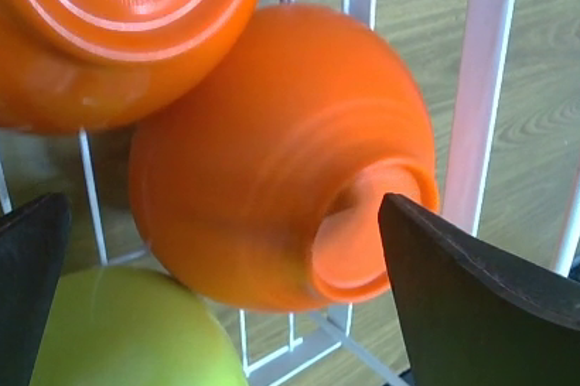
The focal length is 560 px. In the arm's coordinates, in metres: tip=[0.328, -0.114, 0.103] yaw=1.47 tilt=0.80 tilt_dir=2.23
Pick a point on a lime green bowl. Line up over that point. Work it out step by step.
Lime green bowl: at (139, 385)
Going straight down, the gripper lands at: (204, 192)
Offset right in the image ≈ -0.029 m
Offset up in the image ≈ -0.045 m
Image right, in the arm's axes = (cos(yaw), sin(yaw)) = (cos(1.47), sin(1.47)) = (0.101, 0.995)
Image up, in the arm's axes = (-sin(yaw), cos(yaw)) = (-0.995, 0.101)
Move = offset right · image right + offset up · image up = -0.029 · (0.101, 0.995) + (-0.045) · (-0.995, 0.101) = (0.042, -0.033) m
New position = tip + move = (0.328, -0.114) + (0.042, -0.033) = (0.370, -0.147) m
Length of the move = √(0.042² + (-0.033)²) = 0.053 m
Lined up before the move (within 0.02 m)? 0.053 ≥ 0.02, so no
